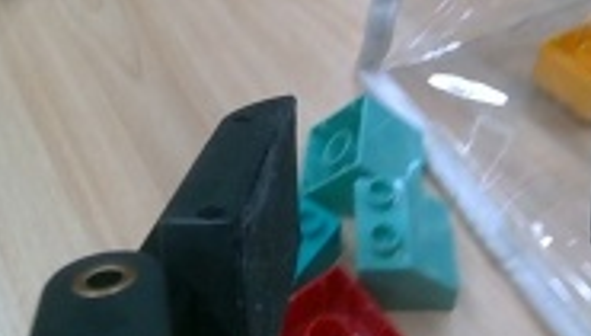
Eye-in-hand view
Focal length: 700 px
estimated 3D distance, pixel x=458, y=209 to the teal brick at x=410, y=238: 4 cm
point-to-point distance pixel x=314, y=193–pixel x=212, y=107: 7 cm
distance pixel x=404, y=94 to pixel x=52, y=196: 13 cm
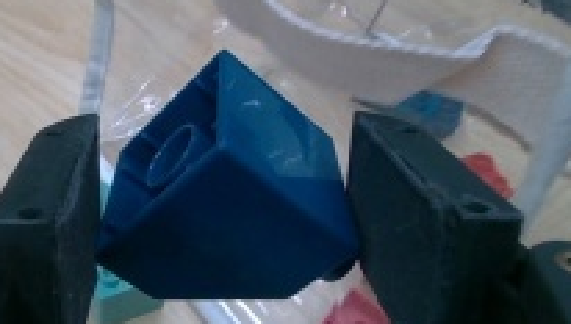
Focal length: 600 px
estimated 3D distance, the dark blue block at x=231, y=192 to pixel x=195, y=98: 3 cm
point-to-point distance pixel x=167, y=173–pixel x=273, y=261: 2 cm
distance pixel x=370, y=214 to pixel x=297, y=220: 1 cm
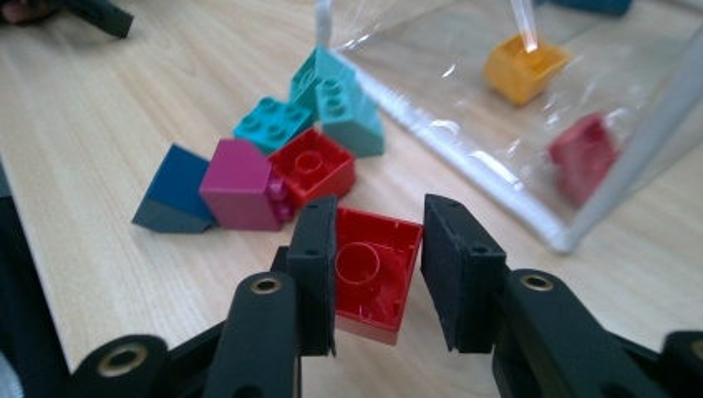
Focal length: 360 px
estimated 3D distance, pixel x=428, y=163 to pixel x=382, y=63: 9 cm
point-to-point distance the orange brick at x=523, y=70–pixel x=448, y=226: 16 cm
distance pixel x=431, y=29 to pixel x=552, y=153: 15 cm
